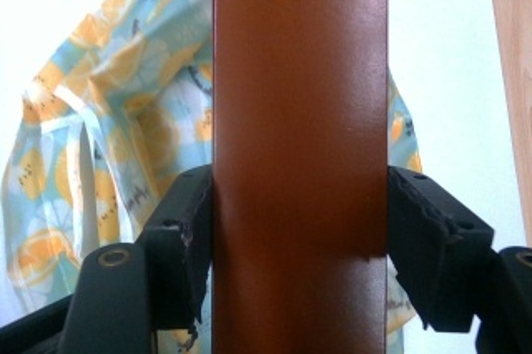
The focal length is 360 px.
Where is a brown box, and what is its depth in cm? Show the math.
Location: (298, 120)
Endpoints: (215, 177), (386, 177)
Size in pixels = 386 - 215 = 171 px
Actual size ~ 4.0 cm
Depth = focal length * actual size / size in pixels = 360 * 4.0 / 171 = 8.4 cm
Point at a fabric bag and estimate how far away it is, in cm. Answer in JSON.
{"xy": [112, 135], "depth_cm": 17.1}
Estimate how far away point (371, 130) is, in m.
0.085
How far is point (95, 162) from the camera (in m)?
0.220
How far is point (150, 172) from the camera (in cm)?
24.2
